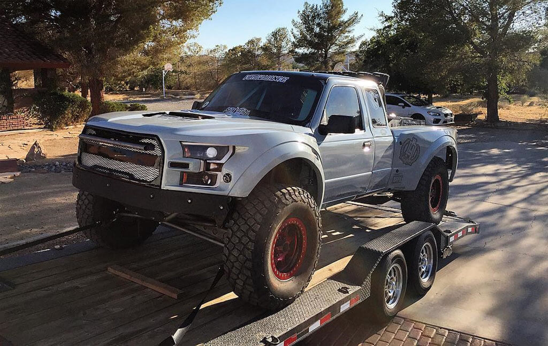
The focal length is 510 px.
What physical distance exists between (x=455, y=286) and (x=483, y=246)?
1642mm

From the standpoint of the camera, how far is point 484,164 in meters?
14.3

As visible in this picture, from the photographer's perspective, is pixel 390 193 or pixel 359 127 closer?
pixel 359 127

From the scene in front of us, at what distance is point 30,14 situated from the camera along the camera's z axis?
20.4 meters

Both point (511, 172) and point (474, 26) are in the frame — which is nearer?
point (511, 172)

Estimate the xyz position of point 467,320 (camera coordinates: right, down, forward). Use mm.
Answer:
(1770, 1349, 4629)

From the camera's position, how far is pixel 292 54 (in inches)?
2121

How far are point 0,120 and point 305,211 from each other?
2004cm

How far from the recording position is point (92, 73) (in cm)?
2109

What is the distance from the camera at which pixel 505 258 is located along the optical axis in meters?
6.30

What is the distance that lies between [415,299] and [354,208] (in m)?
2.42

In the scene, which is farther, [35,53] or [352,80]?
[35,53]

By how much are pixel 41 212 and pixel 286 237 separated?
226 inches

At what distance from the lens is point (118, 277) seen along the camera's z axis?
4156mm

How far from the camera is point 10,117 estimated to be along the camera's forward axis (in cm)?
2066

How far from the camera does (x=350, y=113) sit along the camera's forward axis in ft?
17.5

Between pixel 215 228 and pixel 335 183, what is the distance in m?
1.32

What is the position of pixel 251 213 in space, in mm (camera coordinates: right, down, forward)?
(-161, 292, 3658)

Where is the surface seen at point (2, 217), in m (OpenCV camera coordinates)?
(-4.24, 0.70, 7.90)

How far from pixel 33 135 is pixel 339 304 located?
61.8 feet

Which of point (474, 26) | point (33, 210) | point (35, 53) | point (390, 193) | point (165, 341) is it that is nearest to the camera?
point (165, 341)

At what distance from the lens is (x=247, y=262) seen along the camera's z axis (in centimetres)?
357

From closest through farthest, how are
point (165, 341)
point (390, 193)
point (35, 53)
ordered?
1. point (165, 341)
2. point (390, 193)
3. point (35, 53)
